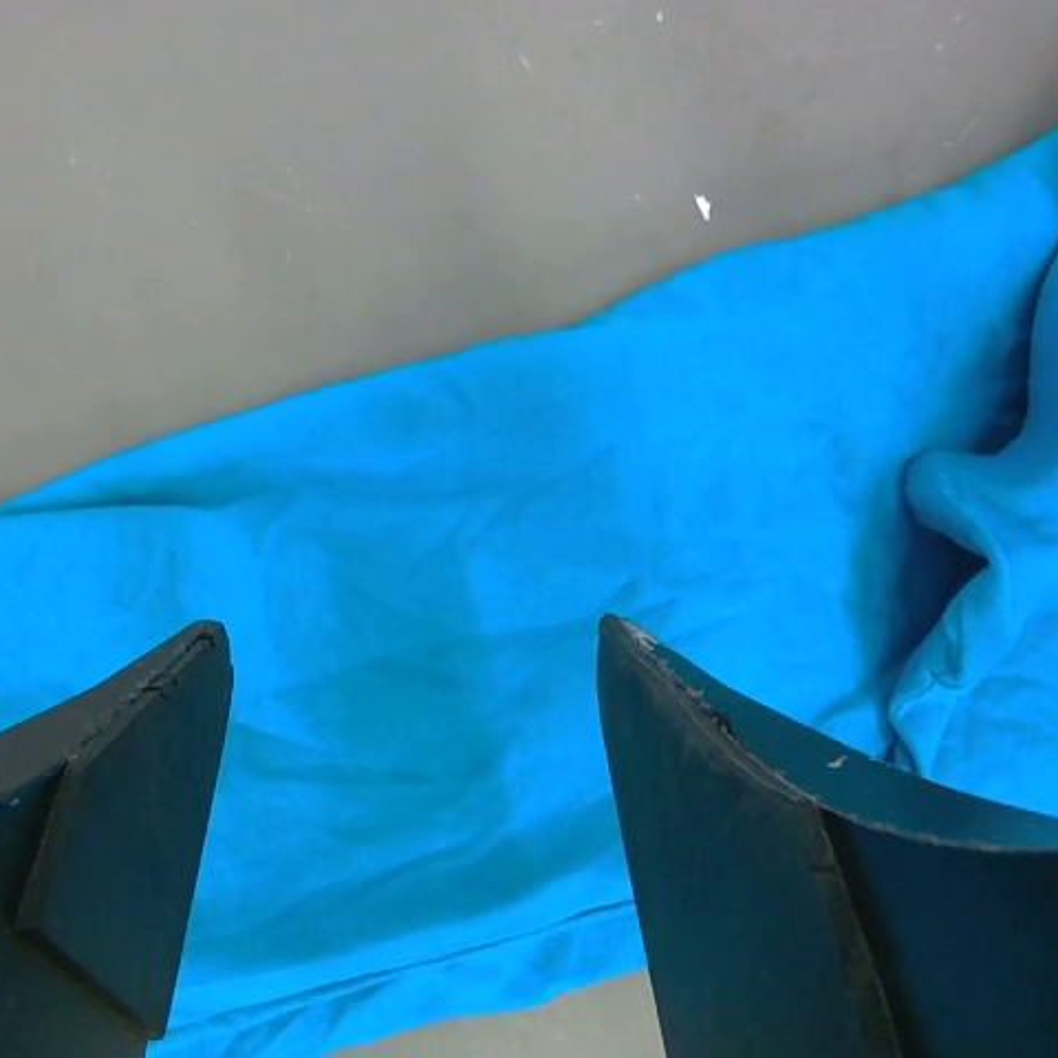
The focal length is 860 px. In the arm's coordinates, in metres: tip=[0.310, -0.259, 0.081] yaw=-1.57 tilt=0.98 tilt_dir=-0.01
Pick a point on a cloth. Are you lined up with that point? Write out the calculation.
Cloth: pixel (408, 541)
Going straight down, the gripper lands at: (407, 636)
Gap right in the image: about 0.001 m
Gap up in the image: about 0.022 m
Image right, in the arm's axes = (cos(yaw), sin(yaw)) = (cos(-1.57), sin(-1.57)) = (0.001, -1.000)
Image up, in the arm's axes = (-sin(yaw), cos(yaw)) = (1.000, 0.001)
Move = gap right * image right + gap up * image up = 0.001 * (0.001, -1.000) + 0.022 * (1.000, 0.001) = (0.022, -0.001) m
New position = tip + move = (0.310, -0.259) + (0.022, -0.001) = (0.332, -0.260) m
Length of the move = sqrt(0.022^2 + (-0.001)^2) = 0.022 m
Lined up (within 0.02 m)? 0.022 >= 0.02, so no
